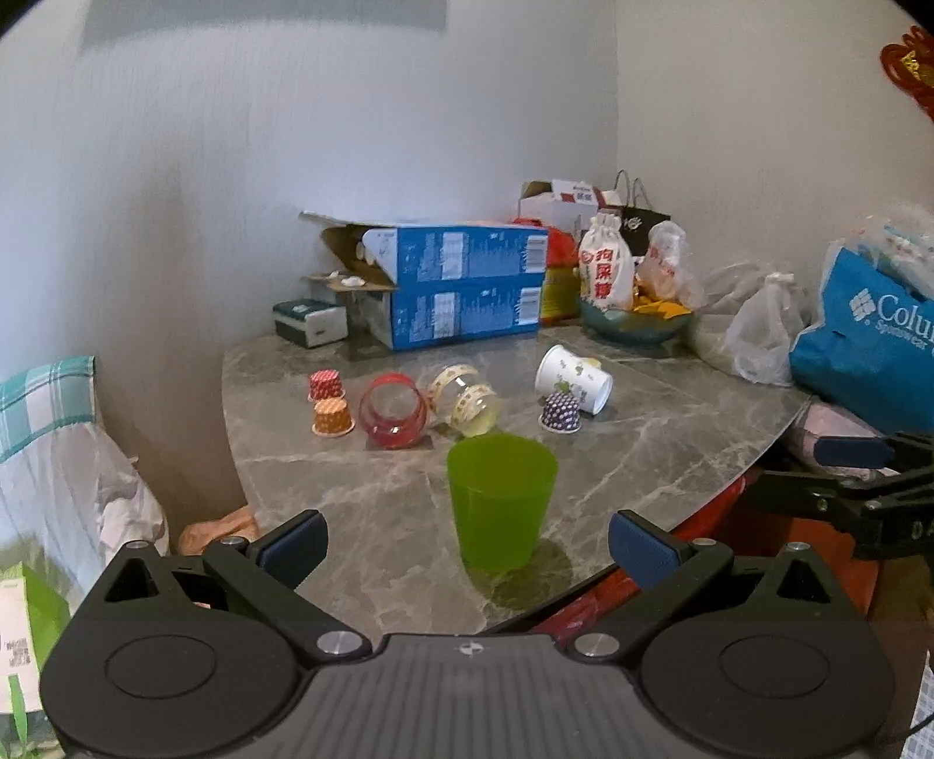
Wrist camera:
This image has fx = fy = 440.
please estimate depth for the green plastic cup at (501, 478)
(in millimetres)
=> 299 millimetres.
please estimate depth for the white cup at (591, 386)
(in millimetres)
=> 489 millimetres.
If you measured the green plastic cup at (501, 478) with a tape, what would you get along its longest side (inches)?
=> 3.8 inches.
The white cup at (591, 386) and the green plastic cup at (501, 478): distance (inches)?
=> 9.3 inches.
